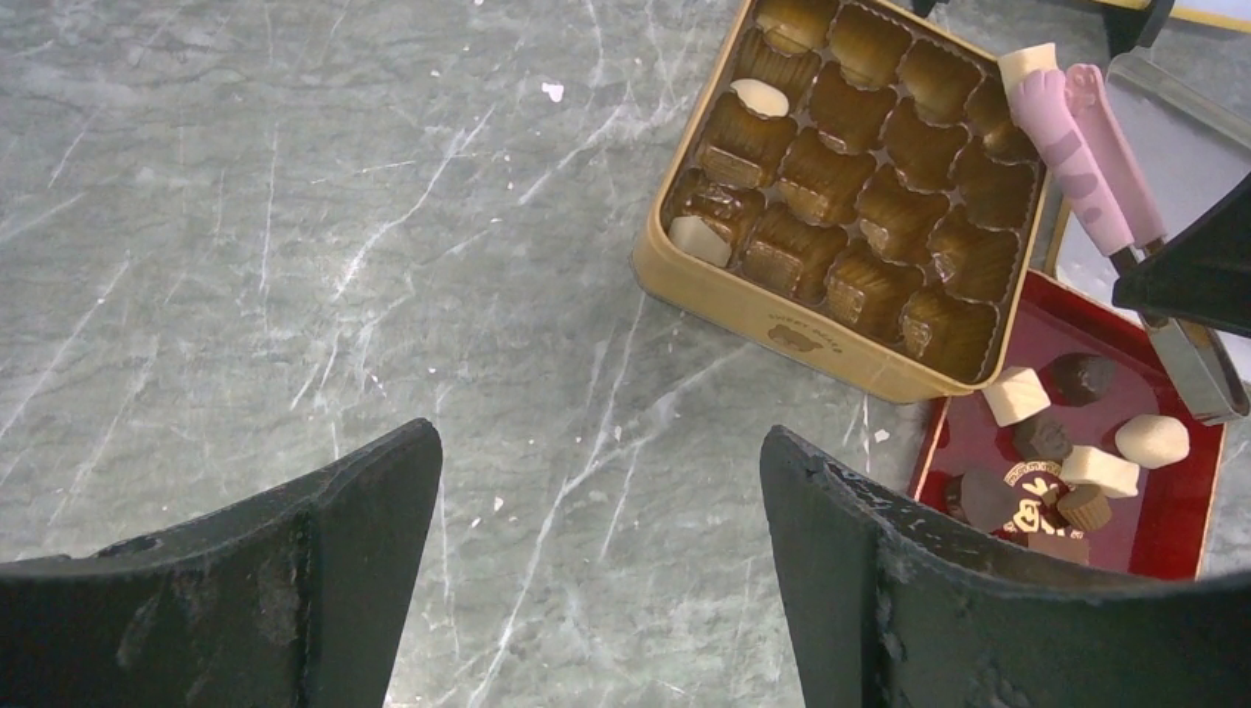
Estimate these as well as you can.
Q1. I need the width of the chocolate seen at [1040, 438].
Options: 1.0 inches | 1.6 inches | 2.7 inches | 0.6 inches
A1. 1.0 inches

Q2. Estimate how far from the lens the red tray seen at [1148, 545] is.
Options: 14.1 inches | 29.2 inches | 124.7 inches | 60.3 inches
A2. 14.1 inches

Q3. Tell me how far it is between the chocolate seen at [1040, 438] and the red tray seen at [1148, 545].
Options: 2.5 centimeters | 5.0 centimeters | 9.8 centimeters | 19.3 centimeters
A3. 9.8 centimeters

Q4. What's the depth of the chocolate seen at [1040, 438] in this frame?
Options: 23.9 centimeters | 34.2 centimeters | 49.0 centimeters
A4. 34.2 centimeters

